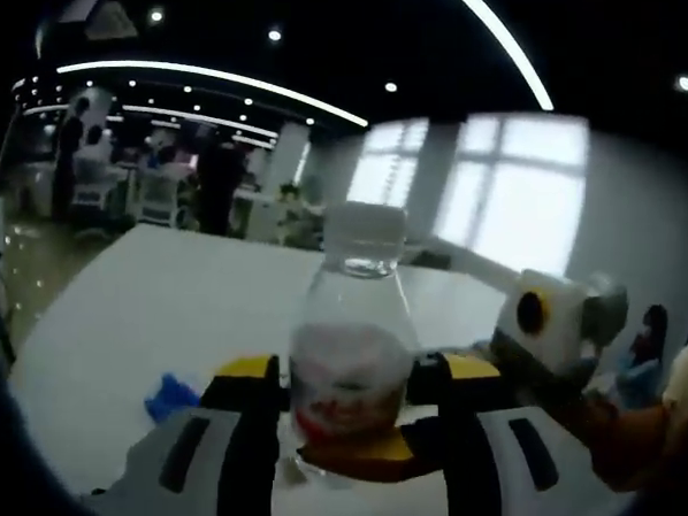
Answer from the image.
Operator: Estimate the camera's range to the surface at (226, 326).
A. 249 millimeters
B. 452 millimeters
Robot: B
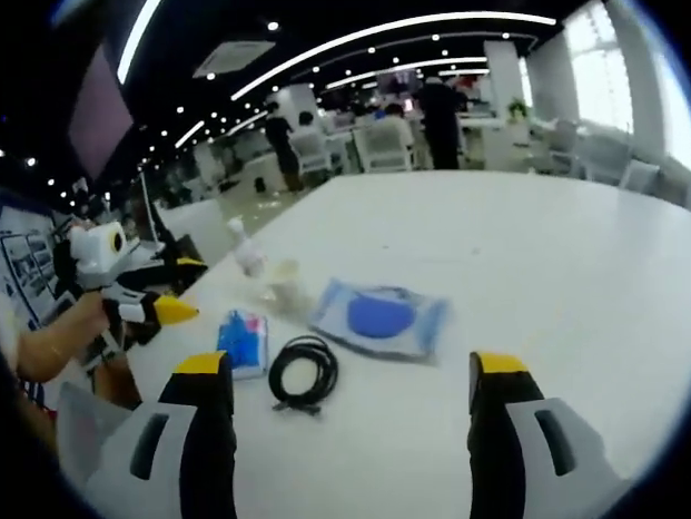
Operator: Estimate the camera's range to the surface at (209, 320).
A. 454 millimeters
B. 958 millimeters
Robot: A
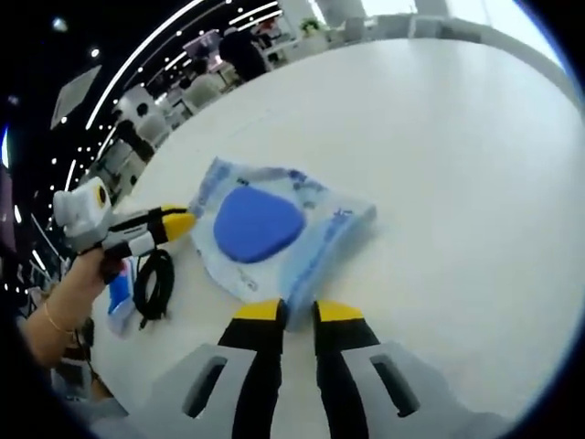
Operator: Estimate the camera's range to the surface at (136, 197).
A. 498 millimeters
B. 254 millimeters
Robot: A
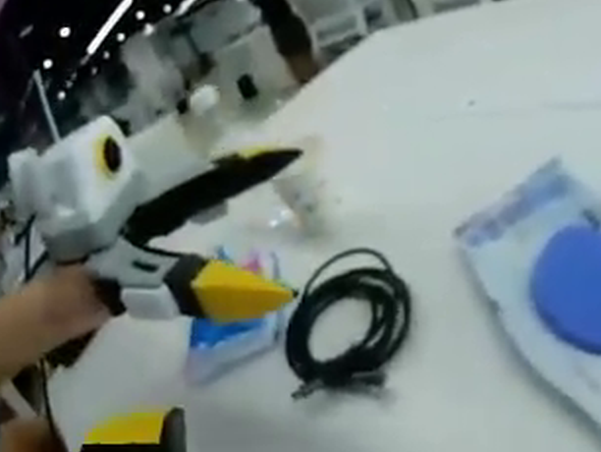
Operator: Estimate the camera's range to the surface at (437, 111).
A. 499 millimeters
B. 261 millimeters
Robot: A
